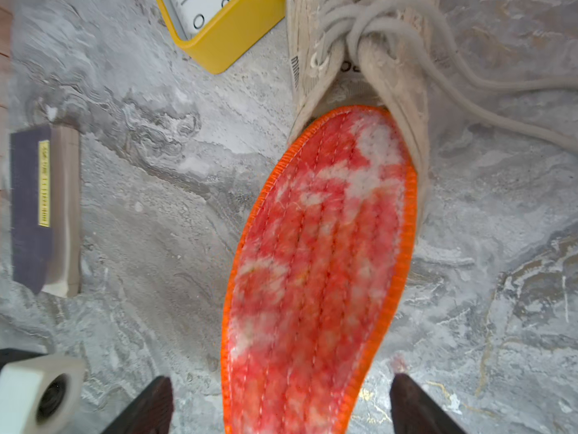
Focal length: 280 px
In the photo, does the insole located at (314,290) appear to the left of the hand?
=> No
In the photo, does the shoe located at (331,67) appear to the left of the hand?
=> No
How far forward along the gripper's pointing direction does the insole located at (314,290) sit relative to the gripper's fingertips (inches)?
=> About 1 in
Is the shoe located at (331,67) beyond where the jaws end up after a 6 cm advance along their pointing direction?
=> Yes
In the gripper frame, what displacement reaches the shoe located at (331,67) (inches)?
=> 1 in right; 4 in up; 3 in forward
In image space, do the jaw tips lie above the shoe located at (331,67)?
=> No
